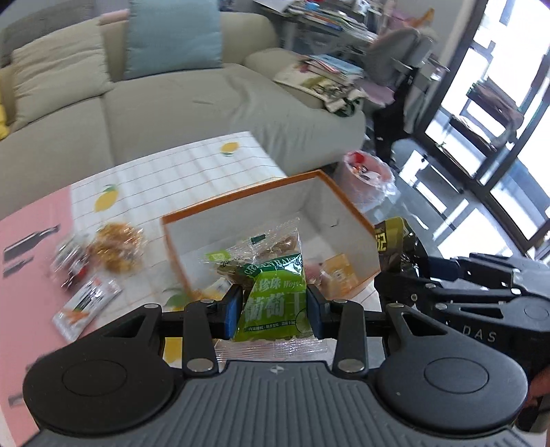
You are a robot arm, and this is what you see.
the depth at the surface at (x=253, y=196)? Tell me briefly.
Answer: 0.408 m.
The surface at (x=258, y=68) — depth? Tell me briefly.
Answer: The surface at (x=258, y=68) sits about 1.084 m away.
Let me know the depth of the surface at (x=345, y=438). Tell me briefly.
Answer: The surface at (x=345, y=438) sits about 0.037 m away.
